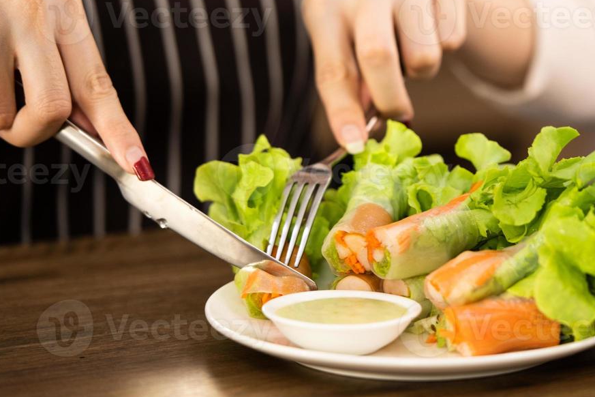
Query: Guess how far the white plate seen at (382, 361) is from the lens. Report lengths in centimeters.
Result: Roughly 78.5 cm from the viewpoint.
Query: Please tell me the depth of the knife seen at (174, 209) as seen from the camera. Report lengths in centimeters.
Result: About 88.6 cm from the camera.
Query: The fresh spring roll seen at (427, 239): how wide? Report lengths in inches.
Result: 1.3 in wide.
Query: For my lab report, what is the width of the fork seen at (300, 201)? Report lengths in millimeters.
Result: Roughly 23 mm.
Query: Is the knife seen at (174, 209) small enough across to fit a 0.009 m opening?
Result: No
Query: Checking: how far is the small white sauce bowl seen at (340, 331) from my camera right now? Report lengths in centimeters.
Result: Around 80.5 cm.
